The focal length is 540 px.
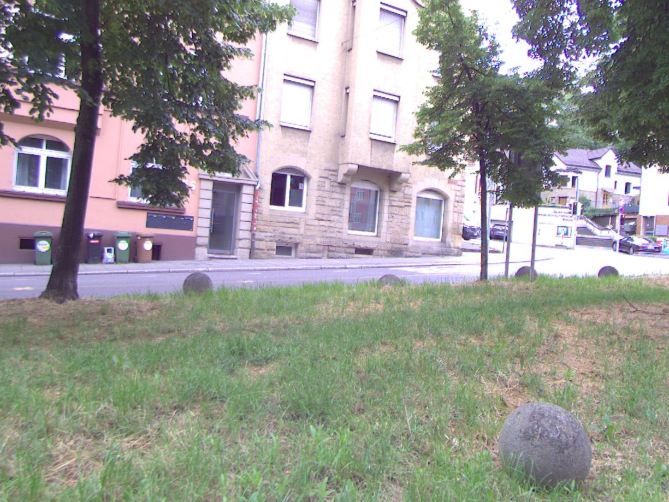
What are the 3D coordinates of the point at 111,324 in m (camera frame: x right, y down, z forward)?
(-2.46, 0.78, 5.90)

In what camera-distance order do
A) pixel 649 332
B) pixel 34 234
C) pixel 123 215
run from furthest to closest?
pixel 123 215 → pixel 34 234 → pixel 649 332

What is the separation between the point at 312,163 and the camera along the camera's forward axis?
20170mm

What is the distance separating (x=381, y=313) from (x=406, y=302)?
4.58ft

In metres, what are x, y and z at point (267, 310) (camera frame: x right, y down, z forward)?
(-0.88, 0.75, 7.08)

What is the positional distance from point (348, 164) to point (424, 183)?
14.4 feet

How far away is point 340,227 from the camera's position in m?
21.0

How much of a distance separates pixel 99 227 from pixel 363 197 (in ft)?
34.0

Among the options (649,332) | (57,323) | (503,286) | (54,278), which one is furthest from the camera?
(503,286)

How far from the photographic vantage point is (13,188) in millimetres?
15407

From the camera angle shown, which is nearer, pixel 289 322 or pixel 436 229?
pixel 289 322

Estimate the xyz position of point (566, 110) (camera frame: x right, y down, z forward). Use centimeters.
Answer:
(387, -225, 899)

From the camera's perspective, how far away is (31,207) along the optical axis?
15477 mm

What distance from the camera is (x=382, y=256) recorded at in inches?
836

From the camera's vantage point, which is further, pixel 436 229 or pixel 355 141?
pixel 436 229

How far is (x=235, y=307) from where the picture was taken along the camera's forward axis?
23.8 ft

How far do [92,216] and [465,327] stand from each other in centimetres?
1364

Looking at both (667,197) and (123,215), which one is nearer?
(123,215)

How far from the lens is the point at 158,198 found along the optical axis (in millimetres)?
6570

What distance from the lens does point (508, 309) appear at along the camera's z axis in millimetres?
7321

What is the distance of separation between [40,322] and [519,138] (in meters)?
8.27

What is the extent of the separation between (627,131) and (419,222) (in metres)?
15.2

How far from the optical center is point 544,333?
6.34 metres
